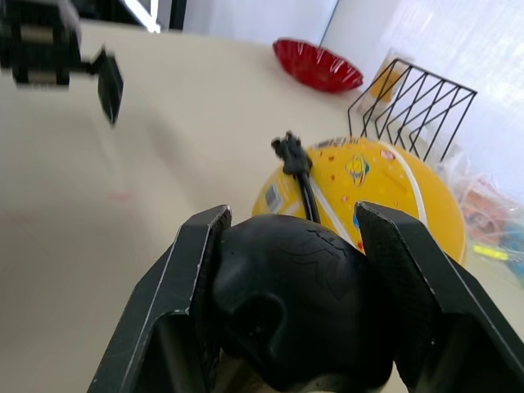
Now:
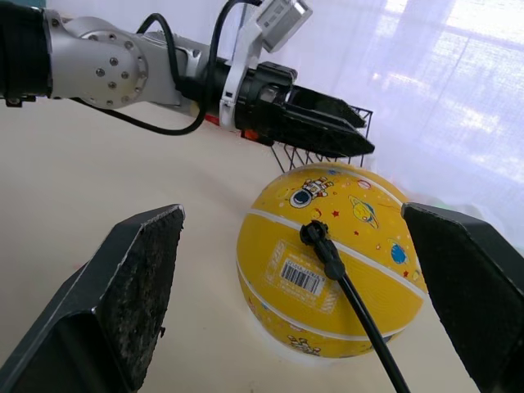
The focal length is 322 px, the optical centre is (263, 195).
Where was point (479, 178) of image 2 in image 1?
out of view
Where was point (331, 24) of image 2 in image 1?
out of view
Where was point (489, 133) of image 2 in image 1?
out of view
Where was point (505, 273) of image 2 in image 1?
on the gripper
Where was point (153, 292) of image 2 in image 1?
on the gripper
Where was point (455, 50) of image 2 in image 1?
out of view
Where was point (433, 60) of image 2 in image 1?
out of view
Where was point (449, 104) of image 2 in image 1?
out of view
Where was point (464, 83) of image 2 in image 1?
out of view
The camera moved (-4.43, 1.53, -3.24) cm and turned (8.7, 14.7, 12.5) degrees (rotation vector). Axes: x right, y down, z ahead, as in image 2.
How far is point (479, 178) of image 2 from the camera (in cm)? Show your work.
In image 1: out of view, so can't triangulate
Estimated depth ≈ 67.0 cm
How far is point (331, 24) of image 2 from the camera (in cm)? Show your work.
In image 1: out of view, so can't triangulate
Estimated depth ≈ 70.2 cm
